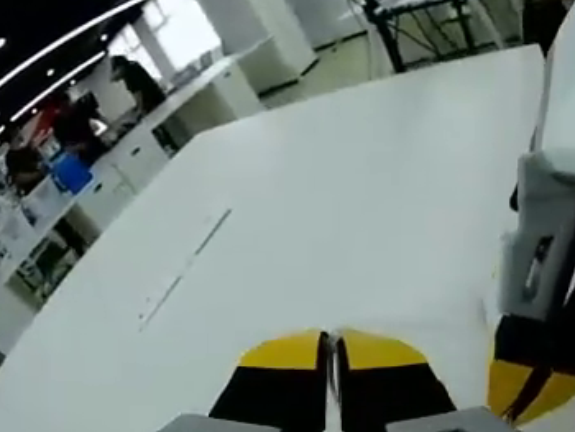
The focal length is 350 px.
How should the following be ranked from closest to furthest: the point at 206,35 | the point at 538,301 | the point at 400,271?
the point at 538,301, the point at 400,271, the point at 206,35

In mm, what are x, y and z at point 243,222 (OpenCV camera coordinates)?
(-78, 12, 621)

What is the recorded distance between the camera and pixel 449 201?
39.1cm

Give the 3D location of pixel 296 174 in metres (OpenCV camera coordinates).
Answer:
(0.017, -0.077, 0.651)

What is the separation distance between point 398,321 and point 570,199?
24.2cm

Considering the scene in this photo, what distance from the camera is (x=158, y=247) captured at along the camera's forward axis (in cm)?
74.0

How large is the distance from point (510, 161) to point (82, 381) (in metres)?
0.761

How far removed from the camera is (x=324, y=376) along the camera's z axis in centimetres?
8.9

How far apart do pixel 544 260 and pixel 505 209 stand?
0.261m

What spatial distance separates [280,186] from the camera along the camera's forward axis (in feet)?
2.131

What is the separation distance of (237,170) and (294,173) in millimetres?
217

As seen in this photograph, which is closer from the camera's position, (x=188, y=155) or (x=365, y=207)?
(x=365, y=207)

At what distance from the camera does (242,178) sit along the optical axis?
773 mm

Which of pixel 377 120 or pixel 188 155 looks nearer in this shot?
pixel 377 120

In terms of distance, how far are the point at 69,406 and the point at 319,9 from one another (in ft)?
17.512

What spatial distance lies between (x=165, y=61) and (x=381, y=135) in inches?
252.03

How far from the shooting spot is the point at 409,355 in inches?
3.48

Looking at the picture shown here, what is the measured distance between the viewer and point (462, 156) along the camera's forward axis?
43.2cm

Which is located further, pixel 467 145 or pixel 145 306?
pixel 145 306

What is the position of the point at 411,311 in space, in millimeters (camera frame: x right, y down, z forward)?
(118, 96, 316)

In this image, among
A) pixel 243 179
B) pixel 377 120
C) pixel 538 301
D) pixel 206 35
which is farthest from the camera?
pixel 206 35

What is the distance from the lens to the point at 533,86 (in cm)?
44.5

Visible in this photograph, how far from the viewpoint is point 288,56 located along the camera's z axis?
14.497 ft
